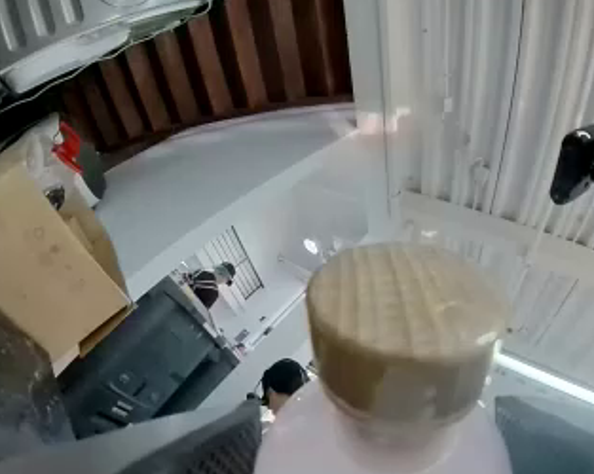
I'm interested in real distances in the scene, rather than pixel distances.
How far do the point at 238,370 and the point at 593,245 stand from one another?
7.552ft

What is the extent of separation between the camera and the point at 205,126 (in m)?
2.583

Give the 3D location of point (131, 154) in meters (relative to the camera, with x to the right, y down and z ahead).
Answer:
(-1.491, -0.736, 2.536)

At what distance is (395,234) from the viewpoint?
2150 millimetres

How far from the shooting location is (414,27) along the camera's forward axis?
1313 millimetres

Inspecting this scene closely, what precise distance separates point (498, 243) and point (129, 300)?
1.892m

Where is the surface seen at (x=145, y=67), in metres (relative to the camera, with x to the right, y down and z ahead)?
(-1.154, -1.221, 1.965)

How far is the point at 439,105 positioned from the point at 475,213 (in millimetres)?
759

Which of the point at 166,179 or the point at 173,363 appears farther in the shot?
the point at 166,179

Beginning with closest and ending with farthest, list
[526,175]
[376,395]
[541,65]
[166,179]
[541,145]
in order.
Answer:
[376,395], [541,65], [541,145], [526,175], [166,179]

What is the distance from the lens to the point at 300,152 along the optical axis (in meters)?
1.620

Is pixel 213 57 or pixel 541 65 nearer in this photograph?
pixel 541 65

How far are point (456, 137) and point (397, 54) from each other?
59.8 cm

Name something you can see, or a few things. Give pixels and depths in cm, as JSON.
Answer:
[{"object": "tan wooden cap", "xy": [399, 327], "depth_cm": 4.5}]

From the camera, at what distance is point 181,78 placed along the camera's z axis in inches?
77.80

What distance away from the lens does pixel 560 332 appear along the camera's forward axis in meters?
1.544

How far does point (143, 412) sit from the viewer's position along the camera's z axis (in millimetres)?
1339

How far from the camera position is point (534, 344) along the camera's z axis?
1.808 m
